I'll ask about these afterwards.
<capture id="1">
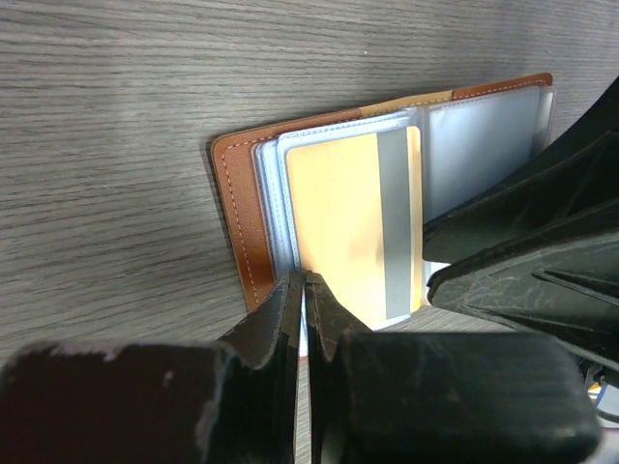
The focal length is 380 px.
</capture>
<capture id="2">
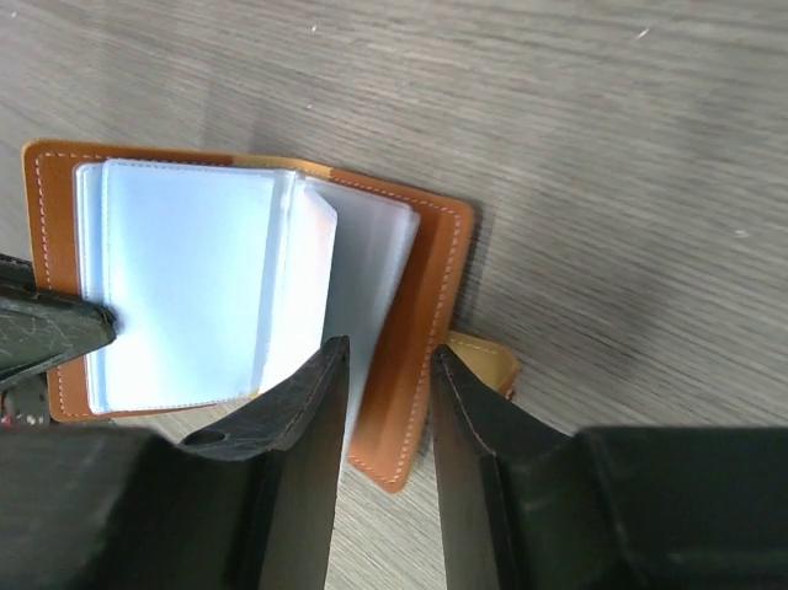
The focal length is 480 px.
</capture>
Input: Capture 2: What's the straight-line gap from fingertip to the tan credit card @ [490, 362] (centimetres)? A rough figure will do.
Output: Approximately 3 cm.
